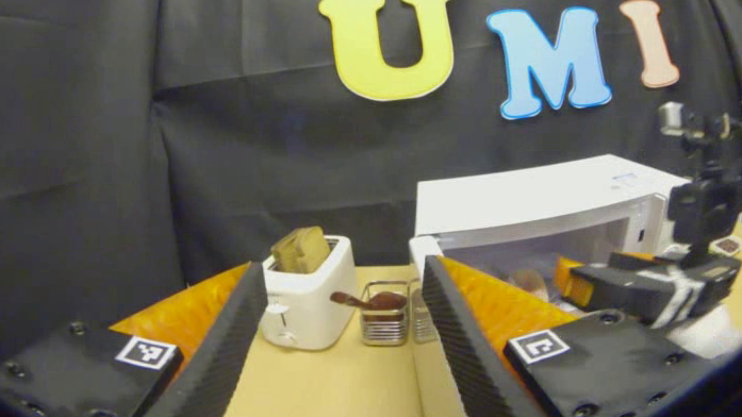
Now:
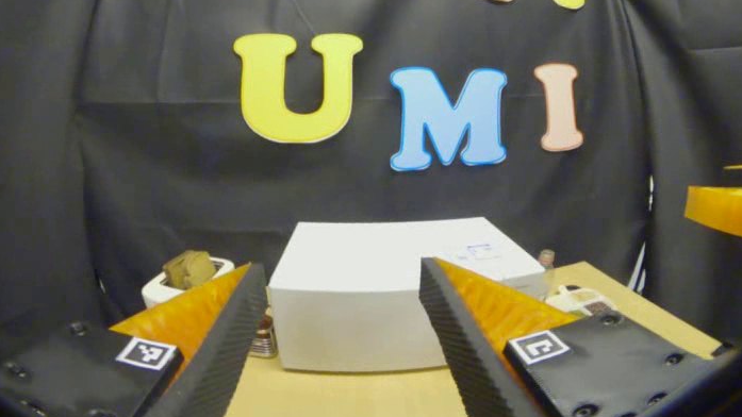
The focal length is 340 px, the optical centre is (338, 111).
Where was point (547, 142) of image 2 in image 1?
[647, 78]
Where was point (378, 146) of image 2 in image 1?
[485, 95]
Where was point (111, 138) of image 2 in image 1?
[195, 120]
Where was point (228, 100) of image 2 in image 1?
[321, 63]
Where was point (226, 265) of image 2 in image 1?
[341, 242]
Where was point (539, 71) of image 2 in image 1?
[624, 8]
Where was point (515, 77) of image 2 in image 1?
[604, 13]
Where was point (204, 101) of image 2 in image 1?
[296, 68]
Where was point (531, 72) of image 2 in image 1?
[617, 9]
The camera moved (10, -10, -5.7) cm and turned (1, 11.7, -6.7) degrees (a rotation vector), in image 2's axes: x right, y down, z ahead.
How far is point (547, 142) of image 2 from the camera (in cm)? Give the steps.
Match in image 1: (647, 78)
Lens distortion: too large to triangulate
Estimated depth ≈ 90.1 cm
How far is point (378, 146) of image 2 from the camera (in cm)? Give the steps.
Match in image 1: (485, 95)
Lens distortion: too large to triangulate
Estimated depth ≈ 89.0 cm
